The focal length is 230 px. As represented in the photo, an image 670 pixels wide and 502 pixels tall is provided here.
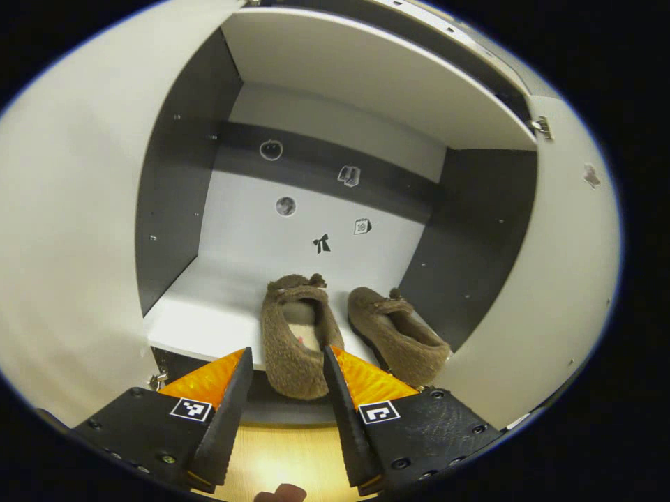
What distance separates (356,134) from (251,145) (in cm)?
21.5

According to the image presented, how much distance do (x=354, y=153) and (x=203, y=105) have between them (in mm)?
308

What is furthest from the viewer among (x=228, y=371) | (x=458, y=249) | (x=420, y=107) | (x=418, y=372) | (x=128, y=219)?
(x=458, y=249)

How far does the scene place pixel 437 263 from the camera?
1.511ft

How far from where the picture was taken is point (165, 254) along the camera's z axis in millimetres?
249

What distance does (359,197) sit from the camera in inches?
18.47

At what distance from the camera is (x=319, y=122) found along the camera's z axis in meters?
0.377

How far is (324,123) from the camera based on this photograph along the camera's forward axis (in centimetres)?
38.0

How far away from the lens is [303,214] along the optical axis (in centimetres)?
46.0

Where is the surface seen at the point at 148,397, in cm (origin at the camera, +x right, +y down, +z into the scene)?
(-7.0, 6.8, 4.5)

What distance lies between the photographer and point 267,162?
0.393 m

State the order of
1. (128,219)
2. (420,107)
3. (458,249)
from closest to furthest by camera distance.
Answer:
1. (128,219)
2. (420,107)
3. (458,249)

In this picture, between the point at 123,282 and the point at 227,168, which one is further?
the point at 227,168

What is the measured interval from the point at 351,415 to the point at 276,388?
0.134m

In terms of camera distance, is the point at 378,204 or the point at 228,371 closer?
the point at 228,371

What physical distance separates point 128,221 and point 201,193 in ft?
0.795

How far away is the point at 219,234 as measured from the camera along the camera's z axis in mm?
435

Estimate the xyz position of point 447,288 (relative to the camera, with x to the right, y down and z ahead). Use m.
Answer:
(0.232, 0.084, 0.413)

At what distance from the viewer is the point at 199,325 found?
23.8 cm

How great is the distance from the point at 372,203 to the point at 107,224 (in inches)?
18.38

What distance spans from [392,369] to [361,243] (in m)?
0.337

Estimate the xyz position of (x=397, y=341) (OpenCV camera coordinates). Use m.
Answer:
(0.081, 0.125, 0.249)
